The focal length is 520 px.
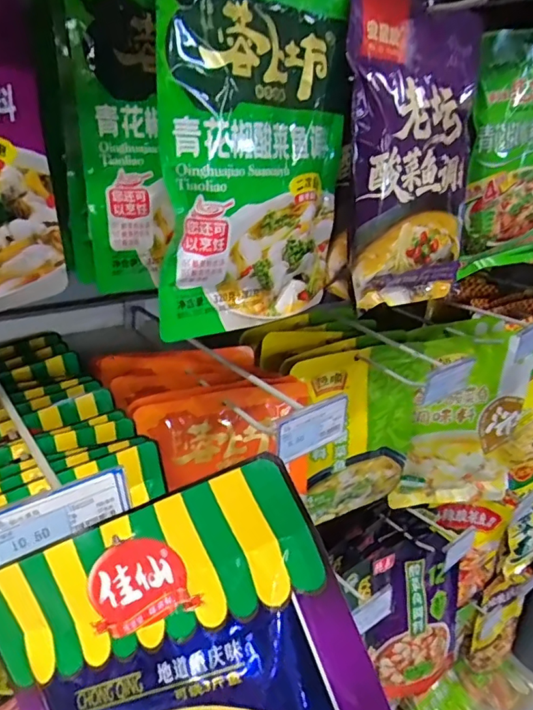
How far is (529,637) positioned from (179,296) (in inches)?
58.84

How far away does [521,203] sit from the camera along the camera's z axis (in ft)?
2.083

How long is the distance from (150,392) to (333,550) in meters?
0.459

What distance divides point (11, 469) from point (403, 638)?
750mm

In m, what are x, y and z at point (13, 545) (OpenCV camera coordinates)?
(-0.148, 0.112, 0.307)

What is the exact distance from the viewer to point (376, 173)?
17.69 inches

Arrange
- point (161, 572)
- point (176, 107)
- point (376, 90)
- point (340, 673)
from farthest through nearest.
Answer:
point (376, 90) → point (176, 107) → point (161, 572) → point (340, 673)

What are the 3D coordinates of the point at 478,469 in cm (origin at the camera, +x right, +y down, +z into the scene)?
(34.4, 18.6, 82.5)

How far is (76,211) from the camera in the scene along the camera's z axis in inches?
18.55

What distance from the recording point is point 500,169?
594mm

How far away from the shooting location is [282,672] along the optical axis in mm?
217

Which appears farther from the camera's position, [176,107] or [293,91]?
[293,91]

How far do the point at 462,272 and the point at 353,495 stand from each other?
1.185 feet

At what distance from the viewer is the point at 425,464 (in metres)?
0.810

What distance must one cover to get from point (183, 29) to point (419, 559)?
0.834 metres

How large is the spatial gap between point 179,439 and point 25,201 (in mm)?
257

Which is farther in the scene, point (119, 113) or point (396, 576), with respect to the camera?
point (396, 576)

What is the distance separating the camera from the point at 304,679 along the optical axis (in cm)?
21.5

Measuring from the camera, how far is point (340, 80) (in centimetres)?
41.5

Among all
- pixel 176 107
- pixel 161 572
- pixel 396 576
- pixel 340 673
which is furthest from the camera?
pixel 396 576

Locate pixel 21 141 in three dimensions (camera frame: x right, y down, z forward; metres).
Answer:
(-0.181, -0.158, 0.387)

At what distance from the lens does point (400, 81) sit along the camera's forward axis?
449 mm

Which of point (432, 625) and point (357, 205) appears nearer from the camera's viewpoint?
point (357, 205)
